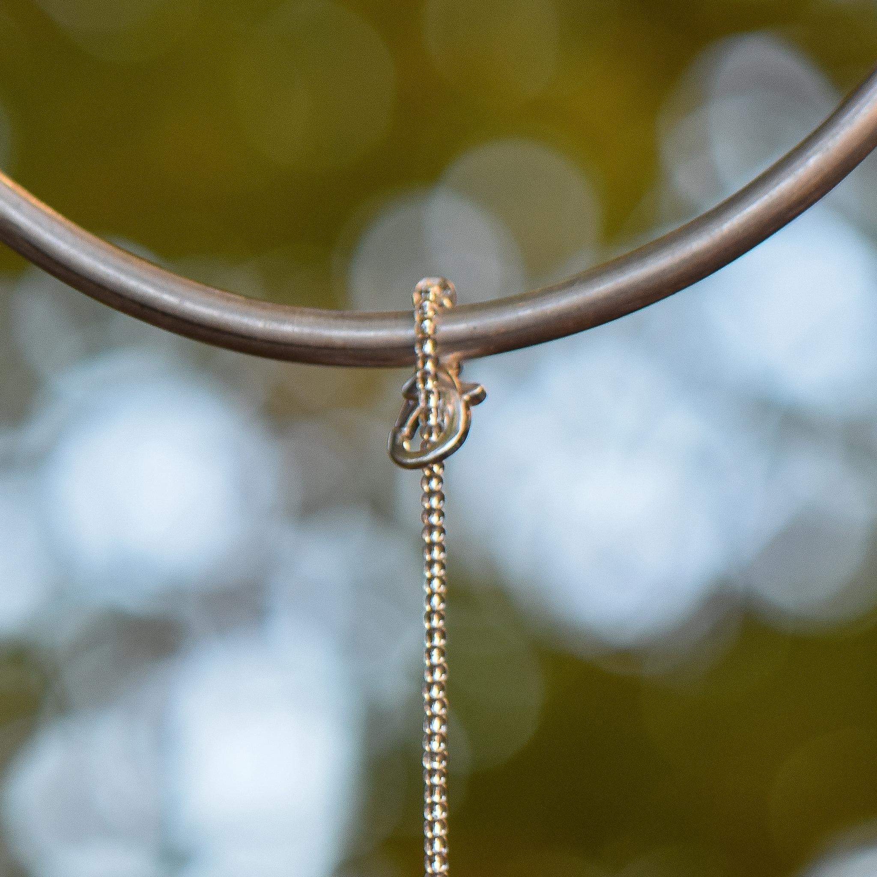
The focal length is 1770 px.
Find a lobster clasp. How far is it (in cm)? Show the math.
Position in the image: (450, 421)
Edges: (396, 464), (466, 383)
Span in the image = sqrt((466 - 396)^2 + (464 - 383)^2) = 107 px
True span ≈ 1.0 cm
Distance = focal length * true span / span in the image = 1770 * 1.0 / 107 = 16.5 cm
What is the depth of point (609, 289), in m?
0.159
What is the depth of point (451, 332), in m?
0.163
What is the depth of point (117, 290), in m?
0.166
